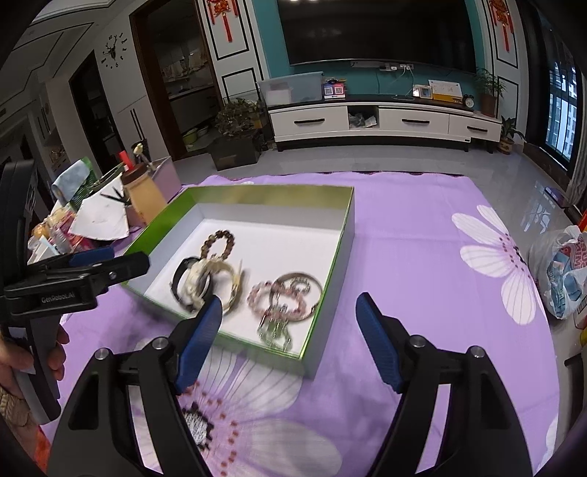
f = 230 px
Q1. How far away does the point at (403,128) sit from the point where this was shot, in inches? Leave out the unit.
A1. 56.4

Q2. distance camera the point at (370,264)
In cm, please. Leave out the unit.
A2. 26.2

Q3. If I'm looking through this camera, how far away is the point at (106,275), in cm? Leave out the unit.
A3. 11.3

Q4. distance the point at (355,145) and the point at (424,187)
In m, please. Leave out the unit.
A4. 1.492

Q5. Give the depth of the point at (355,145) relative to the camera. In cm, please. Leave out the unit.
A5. 167.0

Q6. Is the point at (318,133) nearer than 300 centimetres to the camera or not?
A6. Yes.

